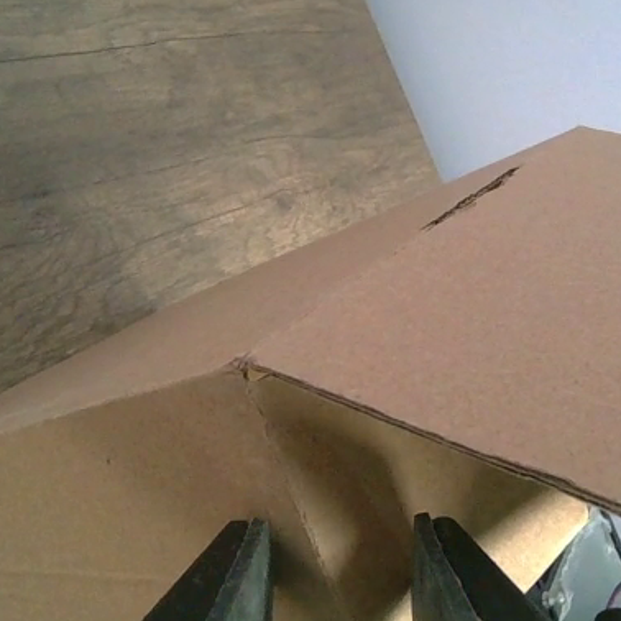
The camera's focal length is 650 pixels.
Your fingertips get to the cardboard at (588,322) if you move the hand 0.04 meters right, 0.03 meters up and 0.02 meters forward.
